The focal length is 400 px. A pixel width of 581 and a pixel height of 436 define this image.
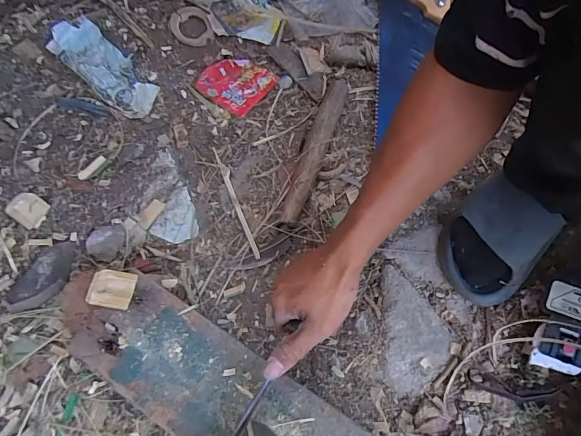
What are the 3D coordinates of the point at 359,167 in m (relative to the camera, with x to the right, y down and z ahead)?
(0.105, -0.076, 0.587)

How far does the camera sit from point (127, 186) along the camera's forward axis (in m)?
0.592

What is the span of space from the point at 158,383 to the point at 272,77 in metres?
0.481

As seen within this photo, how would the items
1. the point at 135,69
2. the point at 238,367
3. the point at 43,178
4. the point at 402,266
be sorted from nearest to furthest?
the point at 238,367 < the point at 402,266 < the point at 43,178 < the point at 135,69

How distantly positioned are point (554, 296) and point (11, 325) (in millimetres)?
657

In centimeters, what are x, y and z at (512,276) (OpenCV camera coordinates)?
(27.2, 7.1, 46.3)

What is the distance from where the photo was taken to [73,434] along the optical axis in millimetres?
464

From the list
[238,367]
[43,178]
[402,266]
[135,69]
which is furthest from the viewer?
[135,69]

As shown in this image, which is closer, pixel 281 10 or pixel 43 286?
pixel 43 286

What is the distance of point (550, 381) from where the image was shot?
46.2cm

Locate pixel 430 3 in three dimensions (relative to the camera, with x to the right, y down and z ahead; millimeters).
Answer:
(251, -382, 689)

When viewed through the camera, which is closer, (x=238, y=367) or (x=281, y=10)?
(x=238, y=367)

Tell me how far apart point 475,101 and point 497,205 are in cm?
20.3

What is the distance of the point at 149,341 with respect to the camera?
0.454 m

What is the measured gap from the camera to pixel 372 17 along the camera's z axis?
2.290ft

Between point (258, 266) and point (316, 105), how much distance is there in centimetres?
28.3

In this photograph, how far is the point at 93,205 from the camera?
0.581 metres

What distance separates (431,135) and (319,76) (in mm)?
370

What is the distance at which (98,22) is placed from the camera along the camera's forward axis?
680 mm

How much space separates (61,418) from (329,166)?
0.450 meters

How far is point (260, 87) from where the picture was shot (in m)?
0.662

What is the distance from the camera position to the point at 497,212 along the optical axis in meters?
0.467
